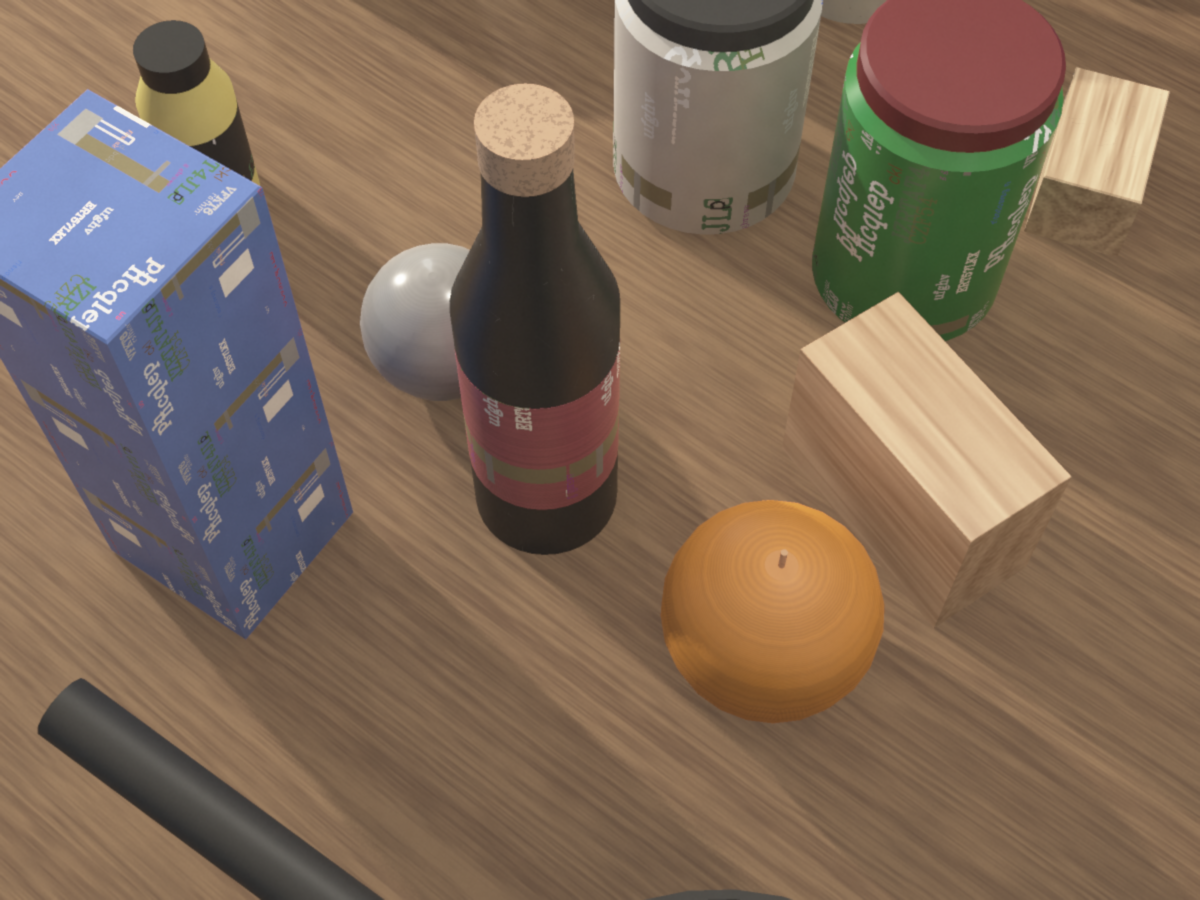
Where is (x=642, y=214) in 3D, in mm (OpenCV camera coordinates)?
(20, -111, 762)

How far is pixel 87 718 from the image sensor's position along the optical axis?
1.660 feet

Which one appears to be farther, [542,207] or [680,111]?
[680,111]

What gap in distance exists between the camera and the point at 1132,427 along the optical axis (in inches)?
27.67

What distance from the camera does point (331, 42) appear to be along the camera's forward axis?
2.680ft

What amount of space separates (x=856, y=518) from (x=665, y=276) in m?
0.15

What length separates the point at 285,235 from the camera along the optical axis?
0.76 metres

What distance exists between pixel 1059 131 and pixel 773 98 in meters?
0.15

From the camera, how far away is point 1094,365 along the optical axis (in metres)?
0.72

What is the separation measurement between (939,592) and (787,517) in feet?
0.26

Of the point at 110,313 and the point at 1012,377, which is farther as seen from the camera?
the point at 1012,377

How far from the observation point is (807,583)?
1.905 ft

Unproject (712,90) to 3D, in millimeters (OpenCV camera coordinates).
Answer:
(46, -147, 666)

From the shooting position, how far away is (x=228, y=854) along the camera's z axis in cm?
49.8

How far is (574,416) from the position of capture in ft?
1.91

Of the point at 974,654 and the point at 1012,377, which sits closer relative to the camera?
the point at 974,654

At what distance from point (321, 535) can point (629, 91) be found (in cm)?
23.0
